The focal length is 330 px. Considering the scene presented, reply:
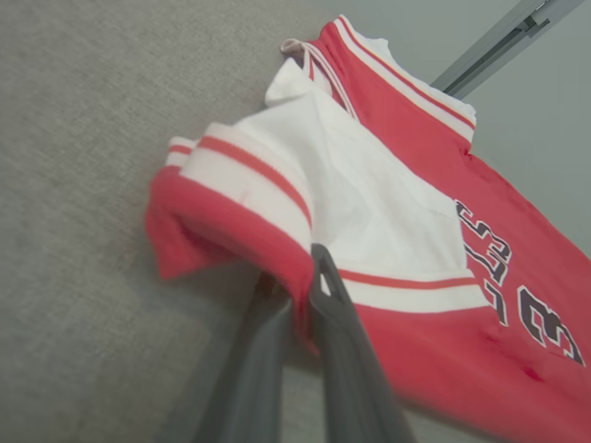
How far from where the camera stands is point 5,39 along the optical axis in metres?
0.109

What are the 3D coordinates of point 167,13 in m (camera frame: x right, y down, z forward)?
(-0.064, -0.105, 0.161)

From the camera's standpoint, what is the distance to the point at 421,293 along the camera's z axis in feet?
0.447

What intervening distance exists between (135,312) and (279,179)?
59mm

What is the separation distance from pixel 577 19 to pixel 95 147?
2.340ft

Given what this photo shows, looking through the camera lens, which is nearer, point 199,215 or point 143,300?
point 199,215

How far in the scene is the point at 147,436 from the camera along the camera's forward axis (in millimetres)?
89

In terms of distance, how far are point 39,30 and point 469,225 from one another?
0.242 m

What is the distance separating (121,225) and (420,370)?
4.36 inches

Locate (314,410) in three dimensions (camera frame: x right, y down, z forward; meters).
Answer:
(0.007, 0.064, 0.113)

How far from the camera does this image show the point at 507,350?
0.514 ft

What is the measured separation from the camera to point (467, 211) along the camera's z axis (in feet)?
0.722

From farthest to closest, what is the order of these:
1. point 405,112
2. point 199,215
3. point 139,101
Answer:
point 405,112, point 139,101, point 199,215

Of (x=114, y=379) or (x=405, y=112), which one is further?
(x=405, y=112)

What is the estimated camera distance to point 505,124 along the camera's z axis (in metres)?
0.641

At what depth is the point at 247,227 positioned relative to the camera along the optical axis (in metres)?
0.071

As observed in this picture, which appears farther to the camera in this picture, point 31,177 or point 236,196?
point 31,177

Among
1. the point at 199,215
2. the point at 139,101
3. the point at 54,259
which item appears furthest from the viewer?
the point at 139,101

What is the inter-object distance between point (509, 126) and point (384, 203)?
656mm

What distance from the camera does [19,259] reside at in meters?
0.087

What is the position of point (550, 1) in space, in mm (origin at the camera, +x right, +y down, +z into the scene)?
(410, -355, 483)

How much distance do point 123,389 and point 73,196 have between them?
0.058m

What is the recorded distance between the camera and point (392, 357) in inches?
4.40
